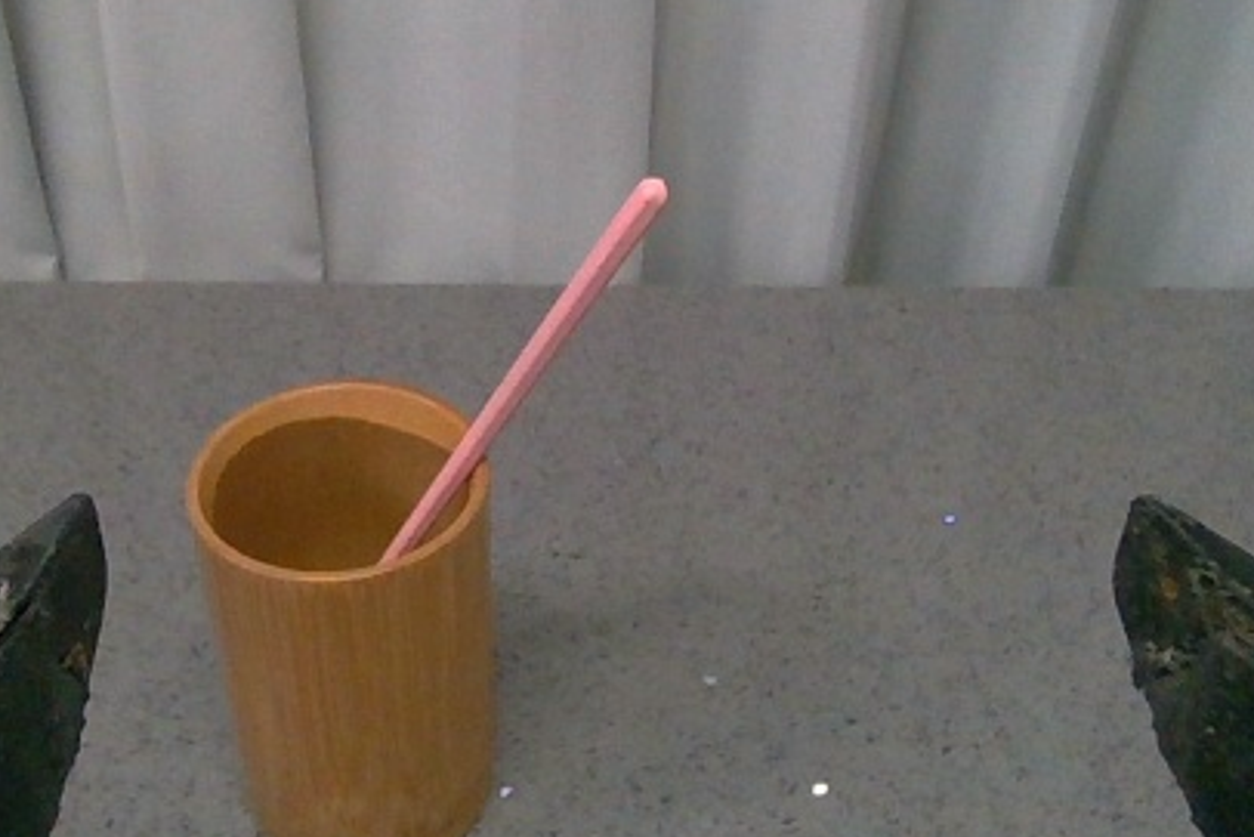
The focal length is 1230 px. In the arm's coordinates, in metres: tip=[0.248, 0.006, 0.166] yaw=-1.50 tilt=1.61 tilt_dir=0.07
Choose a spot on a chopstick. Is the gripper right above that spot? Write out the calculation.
Chopstick: pixel (532, 372)
Where the gripper would land: below the image
Error right in the image ~ -0.001 m
Error up in the image ~ 0.187 m
Image right, in the arm's axes = (cos(yaw), sin(yaw)) = (cos(-1.50), sin(-1.50)) = (0.071, -0.997)
Image up, in the arm's axes = (-sin(yaw), cos(yaw)) = (0.997, 0.071)
Move = error right * image right + error up * image up = -0.001 * (0.071, -0.997) + 0.187 * (0.997, 0.071) = (0.186, 0.014) m
Goal = tip + move = (0.248, 0.006) + (0.186, 0.014) = (0.434, 0.020) m
Distance to move = sqrt(0.186**2 + 0.014**2) = 0.187 m
Lined up (within 0.02 m)? 0.187 >= 0.02, so no
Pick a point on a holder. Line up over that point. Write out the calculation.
Holder: pixel (347, 625)
Where the gripper would land: below the image
Error right in the image ~ -0.048 m
Error up in the image ~ 0.151 m
Image right, in the arm's axes = (cos(yaw), sin(yaw)) = (cos(-1.50), sin(-1.50)) = (0.071, -0.997)
Image up, in the arm's axes = (-sin(yaw), cos(yaw)) = (0.997, 0.071)
Move = error right * image right + error up * image up = -0.048 * (0.071, -0.997) + 0.151 * (0.997, 0.071) = (0.147, 0.059) m
Goal = tip + move = (0.248, 0.006) + (0.147, 0.059) = (0.395, 0.065) m
Distance to move = sqrt(0.147**2 + 0.059**2) = 0.158 m
Lined up already (within 0.02 m)? 0.158 >= 0.02, so no
